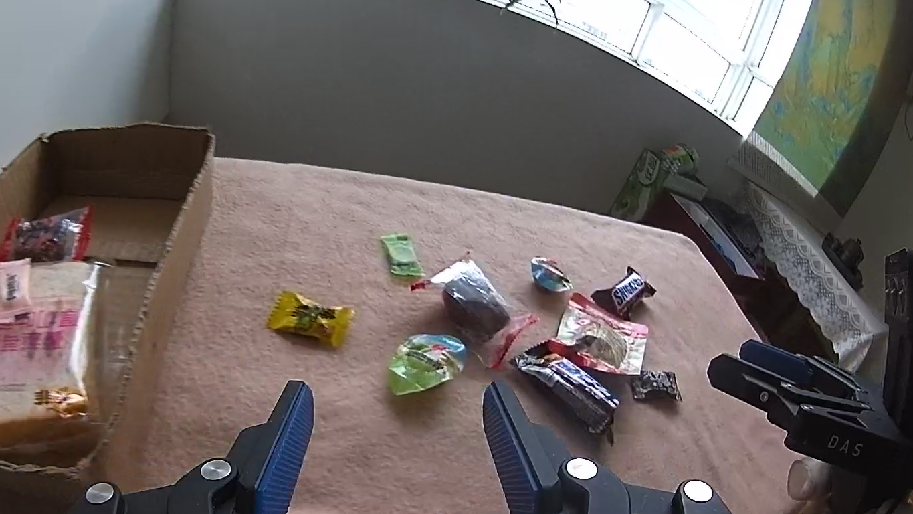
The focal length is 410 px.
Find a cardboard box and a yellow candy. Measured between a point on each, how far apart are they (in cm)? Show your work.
Cardboard box: at (144, 178), depth ~ 27.7 cm
Yellow candy: at (296, 314), depth ~ 24.3 cm
Gap across the image ~ 17.5 cm
Depth gap = 27.7 - 24.3 = 3.4 cm
Straight-line distance = sqrt(gap across the image**2 + depth gap**2) = sqrt(17.5**2 + 3.4**2) = 17.8 cm
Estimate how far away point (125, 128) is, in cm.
25.2
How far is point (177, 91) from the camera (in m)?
0.656
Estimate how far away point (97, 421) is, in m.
0.135
